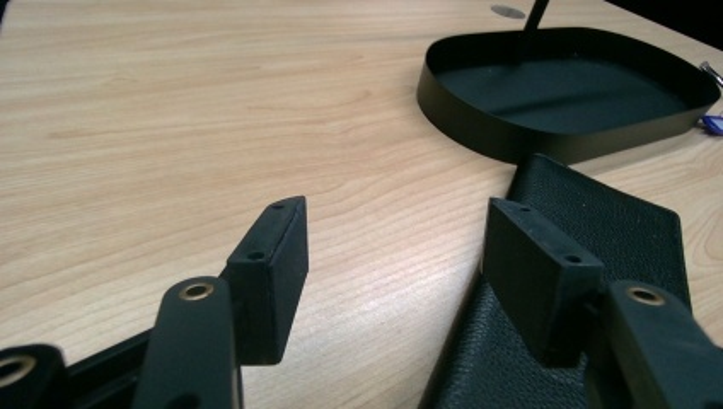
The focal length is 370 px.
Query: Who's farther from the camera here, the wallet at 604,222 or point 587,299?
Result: The wallet at 604,222
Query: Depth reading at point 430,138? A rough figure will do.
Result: About 271 mm
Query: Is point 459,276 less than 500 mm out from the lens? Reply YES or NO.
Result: YES
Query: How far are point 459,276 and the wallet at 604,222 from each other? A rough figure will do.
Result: About 96 mm
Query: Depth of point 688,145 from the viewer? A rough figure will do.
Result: About 314 mm
